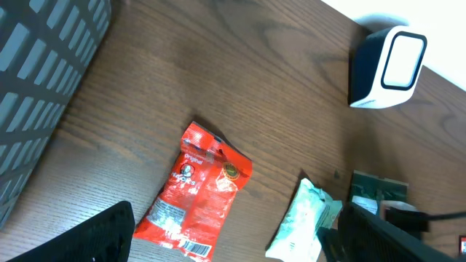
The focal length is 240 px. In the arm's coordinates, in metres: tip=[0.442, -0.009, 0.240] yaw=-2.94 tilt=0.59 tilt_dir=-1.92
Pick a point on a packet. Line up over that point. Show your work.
Packet: pixel (180, 225)
Where the gripper would land: (176, 164)
Error right in the image: about 0.006 m
Error up in the image: about -0.076 m
Image right, in the arm's axes = (cos(yaw), sin(yaw)) = (cos(-2.94), sin(-2.94)) = (-0.980, -0.200)
Image up, in the arm's axes = (-sin(yaw), cos(yaw)) = (0.200, -0.980)
Move = error right * image right + error up * image up = 0.006 * (-0.980, -0.200) + (-0.076) * (0.200, -0.980) = (-0.021, 0.073) m
Target = tip + move = (0.442, -0.009) + (-0.021, 0.073) = (0.421, 0.064) m
Length of the move = sqrt((-0.021)^2 + 0.073^2) = 0.076 m
Lined up to begin with (within 0.02 m)? 0.076 >= 0.02, so no
